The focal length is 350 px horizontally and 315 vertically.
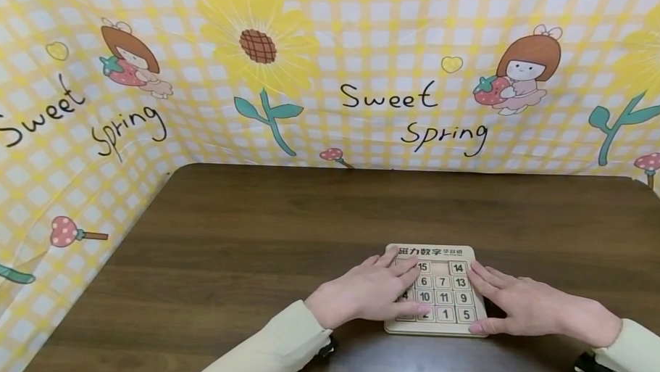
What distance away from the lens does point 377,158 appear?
716mm

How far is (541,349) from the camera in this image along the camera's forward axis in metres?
0.442

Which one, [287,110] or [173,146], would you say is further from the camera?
[173,146]

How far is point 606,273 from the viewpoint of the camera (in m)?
0.513

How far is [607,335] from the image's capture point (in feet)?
1.130

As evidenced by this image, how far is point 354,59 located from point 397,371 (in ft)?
1.604

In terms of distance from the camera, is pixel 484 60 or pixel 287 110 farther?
pixel 287 110

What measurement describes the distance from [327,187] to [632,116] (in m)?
0.577

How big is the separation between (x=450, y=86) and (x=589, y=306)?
39.3cm

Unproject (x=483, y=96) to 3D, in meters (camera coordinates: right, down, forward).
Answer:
(0.253, -0.164, 0.567)

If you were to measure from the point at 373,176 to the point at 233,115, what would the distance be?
309mm

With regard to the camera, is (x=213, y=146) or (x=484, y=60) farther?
(x=213, y=146)

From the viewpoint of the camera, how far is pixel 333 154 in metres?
0.734

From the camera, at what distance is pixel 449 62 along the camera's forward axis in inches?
20.69

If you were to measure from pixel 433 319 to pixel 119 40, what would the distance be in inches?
26.41

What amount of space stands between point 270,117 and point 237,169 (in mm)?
205

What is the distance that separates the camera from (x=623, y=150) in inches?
24.80

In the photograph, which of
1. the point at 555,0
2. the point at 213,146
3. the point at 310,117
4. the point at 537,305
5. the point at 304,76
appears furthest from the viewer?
the point at 213,146

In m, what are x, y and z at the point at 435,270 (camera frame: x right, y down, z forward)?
(0.169, 0.149, 0.544)

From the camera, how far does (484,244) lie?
22.83 inches

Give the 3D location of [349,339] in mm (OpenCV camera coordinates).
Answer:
(27, 239, 486)

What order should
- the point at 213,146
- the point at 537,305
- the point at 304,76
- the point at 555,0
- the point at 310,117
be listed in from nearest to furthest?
the point at 537,305 → the point at 555,0 → the point at 304,76 → the point at 310,117 → the point at 213,146

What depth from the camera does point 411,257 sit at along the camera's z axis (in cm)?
55.9
